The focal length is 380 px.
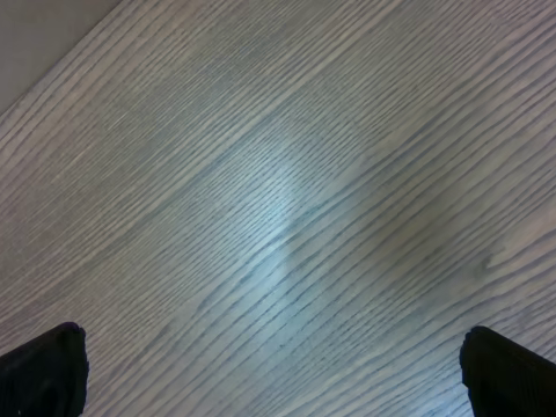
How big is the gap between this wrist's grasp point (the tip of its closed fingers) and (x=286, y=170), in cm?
23.2

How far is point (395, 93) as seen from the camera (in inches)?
11.97

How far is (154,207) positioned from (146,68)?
4.88 inches

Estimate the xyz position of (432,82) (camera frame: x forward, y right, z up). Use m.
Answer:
(0.300, 0.125, 0.101)

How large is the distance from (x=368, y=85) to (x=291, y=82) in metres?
0.06

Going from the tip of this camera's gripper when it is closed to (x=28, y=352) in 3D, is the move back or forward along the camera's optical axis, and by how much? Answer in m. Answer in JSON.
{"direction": "back", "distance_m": 0.020}

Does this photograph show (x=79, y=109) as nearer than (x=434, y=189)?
No

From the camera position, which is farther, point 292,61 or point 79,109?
point 79,109

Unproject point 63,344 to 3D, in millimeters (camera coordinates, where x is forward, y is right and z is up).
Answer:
(85, -49, -31)

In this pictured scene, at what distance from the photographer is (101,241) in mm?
342

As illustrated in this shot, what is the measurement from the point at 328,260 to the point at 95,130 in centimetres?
23.9

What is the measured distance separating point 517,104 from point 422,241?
5.14 inches

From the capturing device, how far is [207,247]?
0.33 m

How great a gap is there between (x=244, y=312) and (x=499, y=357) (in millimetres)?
262

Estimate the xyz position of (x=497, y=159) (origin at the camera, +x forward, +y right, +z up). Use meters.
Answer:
(0.294, 0.174, 0.039)

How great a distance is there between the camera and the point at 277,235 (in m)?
0.32

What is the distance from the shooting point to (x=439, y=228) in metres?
0.30

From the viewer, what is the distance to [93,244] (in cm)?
34.4

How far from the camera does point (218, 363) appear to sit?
0.33 metres

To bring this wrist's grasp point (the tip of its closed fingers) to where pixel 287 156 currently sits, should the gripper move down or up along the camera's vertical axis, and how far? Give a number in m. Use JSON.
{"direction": "up", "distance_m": 0.078}

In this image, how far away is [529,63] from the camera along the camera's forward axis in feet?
0.95

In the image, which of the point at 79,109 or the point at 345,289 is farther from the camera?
the point at 79,109

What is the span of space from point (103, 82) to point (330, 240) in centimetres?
24.8

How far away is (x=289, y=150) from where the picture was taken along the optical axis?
31.7cm

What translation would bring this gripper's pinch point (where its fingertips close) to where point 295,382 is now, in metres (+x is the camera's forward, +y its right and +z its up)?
(0.223, 0.014, -0.114)
